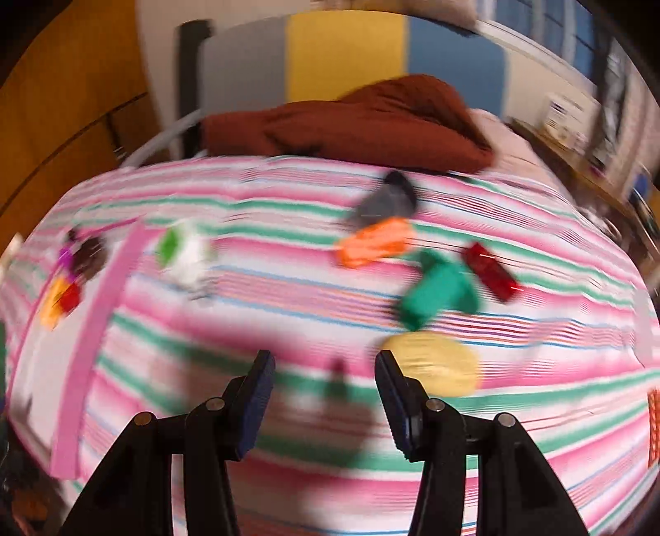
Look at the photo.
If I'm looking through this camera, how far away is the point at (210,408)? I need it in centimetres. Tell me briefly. Along the camera's viewing axis, the point at (210,408) is 7.5 centimetres out.
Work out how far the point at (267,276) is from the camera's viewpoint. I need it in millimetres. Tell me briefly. The point at (267,276) sits 216 millimetres from the camera.
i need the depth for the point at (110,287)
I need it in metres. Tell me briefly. The point at (110,287) is at a depth of 0.185 metres.
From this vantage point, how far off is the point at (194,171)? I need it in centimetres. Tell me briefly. The camera is separated from the point at (194,171) by 34.8 centimetres.
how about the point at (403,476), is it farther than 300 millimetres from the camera Nope
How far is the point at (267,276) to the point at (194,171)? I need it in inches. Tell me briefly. The point at (194,171) lies at a distance from the point at (267,276) of about 11.0 inches.
